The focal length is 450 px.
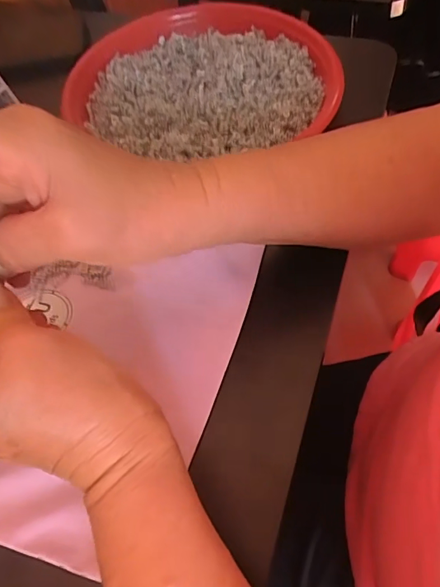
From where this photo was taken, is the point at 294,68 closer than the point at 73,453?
No

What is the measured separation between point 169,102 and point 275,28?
0.136 metres

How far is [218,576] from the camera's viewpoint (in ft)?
0.566

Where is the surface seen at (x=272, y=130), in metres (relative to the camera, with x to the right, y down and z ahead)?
(0.048, -0.134, 0.398)

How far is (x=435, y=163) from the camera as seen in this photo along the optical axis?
0.277 metres

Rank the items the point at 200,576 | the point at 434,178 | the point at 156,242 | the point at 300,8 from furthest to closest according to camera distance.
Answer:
1. the point at 300,8
2. the point at 434,178
3. the point at 156,242
4. the point at 200,576

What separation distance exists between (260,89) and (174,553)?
0.378 metres

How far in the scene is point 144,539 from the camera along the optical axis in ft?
0.577

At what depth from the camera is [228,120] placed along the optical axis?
403mm

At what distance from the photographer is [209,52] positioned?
18.26 inches

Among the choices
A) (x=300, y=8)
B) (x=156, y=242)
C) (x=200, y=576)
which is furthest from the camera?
(x=300, y=8)

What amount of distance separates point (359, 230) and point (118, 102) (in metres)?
0.260

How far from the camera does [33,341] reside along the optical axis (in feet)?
0.634

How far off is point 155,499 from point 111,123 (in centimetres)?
34.0

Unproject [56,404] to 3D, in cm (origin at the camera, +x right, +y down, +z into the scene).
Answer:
(-6.5, 4.7, 18.8)

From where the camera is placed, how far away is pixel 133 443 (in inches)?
7.59

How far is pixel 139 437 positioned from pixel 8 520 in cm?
12.3

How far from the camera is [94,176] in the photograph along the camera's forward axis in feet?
0.701

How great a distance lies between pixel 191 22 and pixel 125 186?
0.343m

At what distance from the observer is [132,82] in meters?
0.453

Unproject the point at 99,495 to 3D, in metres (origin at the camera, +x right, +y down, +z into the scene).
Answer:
(-0.050, 0.087, 0.188)

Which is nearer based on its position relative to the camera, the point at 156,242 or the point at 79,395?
the point at 79,395

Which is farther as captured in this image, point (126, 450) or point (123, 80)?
point (123, 80)
